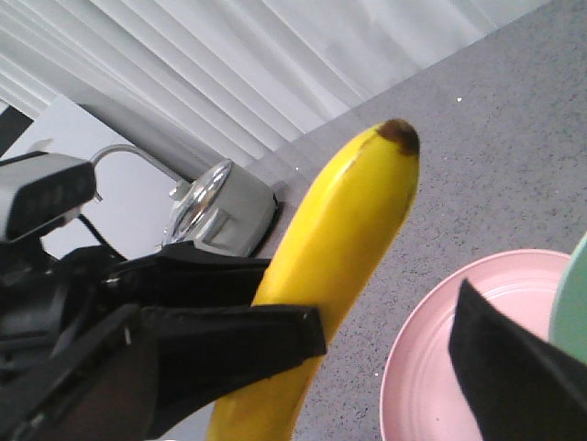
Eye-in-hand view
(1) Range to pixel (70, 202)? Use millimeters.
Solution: About 212 millimeters.
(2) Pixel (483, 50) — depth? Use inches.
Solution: About 26.2 inches.
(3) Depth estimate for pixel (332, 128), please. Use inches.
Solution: About 38.8 inches.
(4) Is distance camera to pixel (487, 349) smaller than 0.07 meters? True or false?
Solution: False.
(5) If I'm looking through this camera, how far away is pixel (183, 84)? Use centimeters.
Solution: About 123.3 centimeters.
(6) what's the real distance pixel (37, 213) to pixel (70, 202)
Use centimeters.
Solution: About 1.7 centimeters.
